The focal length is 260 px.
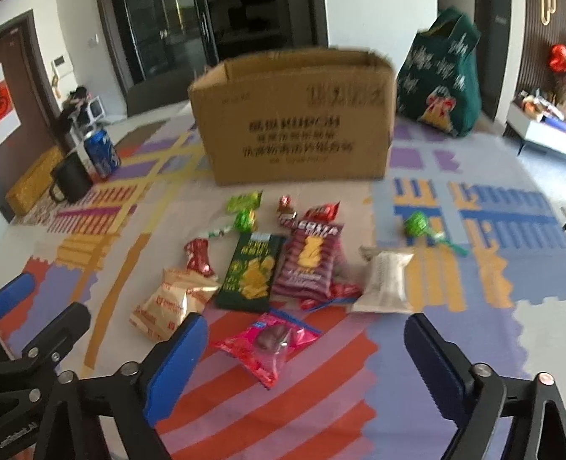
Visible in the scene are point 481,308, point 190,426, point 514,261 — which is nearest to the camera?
point 190,426

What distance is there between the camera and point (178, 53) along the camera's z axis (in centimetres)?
139.8

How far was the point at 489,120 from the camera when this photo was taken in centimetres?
197.2

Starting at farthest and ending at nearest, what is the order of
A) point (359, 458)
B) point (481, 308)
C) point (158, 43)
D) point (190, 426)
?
1. point (158, 43)
2. point (481, 308)
3. point (190, 426)
4. point (359, 458)

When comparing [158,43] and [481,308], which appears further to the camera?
[158,43]

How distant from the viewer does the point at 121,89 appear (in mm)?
1520

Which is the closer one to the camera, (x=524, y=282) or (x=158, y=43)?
(x=524, y=282)

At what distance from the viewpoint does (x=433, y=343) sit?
77 mm

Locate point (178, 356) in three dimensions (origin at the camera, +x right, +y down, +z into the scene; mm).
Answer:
(-40, 46, 84)

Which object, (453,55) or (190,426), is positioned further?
(453,55)

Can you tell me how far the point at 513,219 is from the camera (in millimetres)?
237

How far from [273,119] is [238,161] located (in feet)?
0.25

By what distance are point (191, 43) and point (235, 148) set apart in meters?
1.66

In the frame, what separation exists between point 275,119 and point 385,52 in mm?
1295

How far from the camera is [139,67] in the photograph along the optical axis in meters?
1.46

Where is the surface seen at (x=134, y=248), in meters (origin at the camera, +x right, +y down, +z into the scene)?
(-0.199, 0.023, 0.307)

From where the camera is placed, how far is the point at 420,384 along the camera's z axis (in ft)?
0.50

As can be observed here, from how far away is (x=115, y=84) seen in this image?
148.1cm

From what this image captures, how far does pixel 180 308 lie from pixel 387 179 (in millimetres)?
286

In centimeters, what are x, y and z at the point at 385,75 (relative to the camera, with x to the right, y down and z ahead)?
(9.9, -15.7, 21.2)

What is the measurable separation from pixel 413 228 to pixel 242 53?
11.637 ft

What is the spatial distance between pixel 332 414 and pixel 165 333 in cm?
15.3

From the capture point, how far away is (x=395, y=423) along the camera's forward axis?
0.447ft
